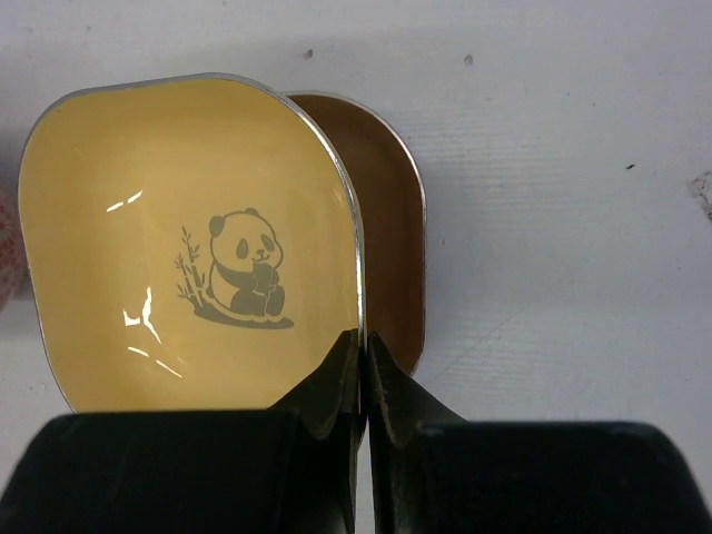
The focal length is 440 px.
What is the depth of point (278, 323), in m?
0.178
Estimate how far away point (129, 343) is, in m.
0.193
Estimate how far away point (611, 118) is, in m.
0.198
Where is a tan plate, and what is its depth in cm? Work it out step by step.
Pixel: (384, 175)
Edges: (341, 97), (424, 338)
Apparent span = √((424 - 341)² + (338 - 97)²) = 255 px
Actual span ≈ 12.5 cm
Distance from the camera = focal length × actual span / apparent span = 440 × 12.5 / 255 = 21.6 cm
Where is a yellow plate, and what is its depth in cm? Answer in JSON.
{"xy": [189, 208], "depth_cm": 17.8}
